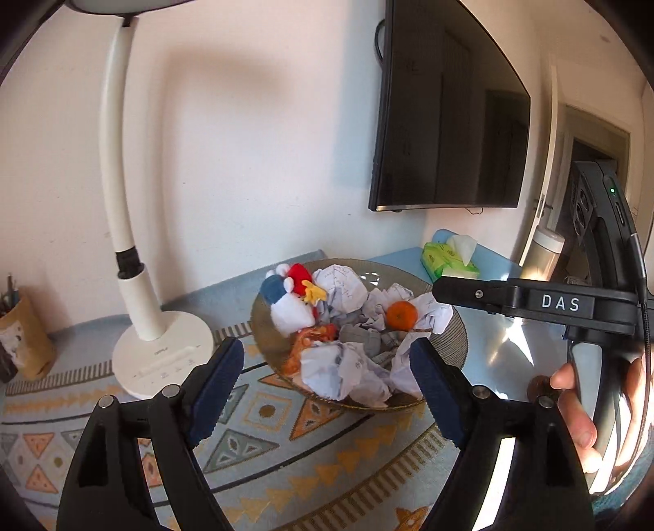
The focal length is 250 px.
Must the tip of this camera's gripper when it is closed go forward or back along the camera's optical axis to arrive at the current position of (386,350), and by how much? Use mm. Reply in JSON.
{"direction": "forward", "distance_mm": 142}

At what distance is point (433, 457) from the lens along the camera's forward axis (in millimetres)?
197

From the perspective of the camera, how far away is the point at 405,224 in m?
0.619

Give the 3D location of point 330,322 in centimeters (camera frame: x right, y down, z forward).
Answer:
(0.7, 6.2, 31.0)

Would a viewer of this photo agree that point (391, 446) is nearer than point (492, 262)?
Yes

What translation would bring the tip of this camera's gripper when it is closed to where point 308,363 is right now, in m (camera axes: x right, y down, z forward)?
(-0.012, 0.040, 0.065)

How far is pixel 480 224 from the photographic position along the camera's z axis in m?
0.894

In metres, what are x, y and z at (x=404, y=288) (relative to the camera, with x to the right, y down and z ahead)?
(0.117, 0.024, 0.350)

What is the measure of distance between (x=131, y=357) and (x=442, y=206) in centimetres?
62.0

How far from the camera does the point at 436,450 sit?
8.02 inches

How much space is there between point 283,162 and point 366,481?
43.7cm

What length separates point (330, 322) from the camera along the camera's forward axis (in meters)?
0.310

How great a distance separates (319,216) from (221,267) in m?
0.200

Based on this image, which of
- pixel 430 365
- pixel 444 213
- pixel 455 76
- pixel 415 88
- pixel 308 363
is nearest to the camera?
pixel 430 365

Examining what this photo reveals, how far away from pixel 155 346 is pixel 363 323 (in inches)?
11.05

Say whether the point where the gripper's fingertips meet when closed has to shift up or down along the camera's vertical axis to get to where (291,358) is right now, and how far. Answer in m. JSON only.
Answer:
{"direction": "down", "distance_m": 0.053}

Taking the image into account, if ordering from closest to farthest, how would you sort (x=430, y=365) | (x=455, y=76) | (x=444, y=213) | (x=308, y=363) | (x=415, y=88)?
1. (x=430, y=365)
2. (x=308, y=363)
3. (x=415, y=88)
4. (x=455, y=76)
5. (x=444, y=213)

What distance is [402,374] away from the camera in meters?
0.209

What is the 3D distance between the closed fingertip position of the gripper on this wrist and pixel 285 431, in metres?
0.168

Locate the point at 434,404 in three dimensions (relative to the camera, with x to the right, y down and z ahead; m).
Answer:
(0.041, 0.049, 0.078)

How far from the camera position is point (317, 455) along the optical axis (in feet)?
0.667

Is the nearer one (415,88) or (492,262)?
(415,88)

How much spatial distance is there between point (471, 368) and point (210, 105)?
1.745ft

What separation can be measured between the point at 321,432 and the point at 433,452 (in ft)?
0.419

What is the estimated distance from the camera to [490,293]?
0.124m

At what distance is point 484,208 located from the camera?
862 millimetres

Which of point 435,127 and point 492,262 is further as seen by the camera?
point 492,262
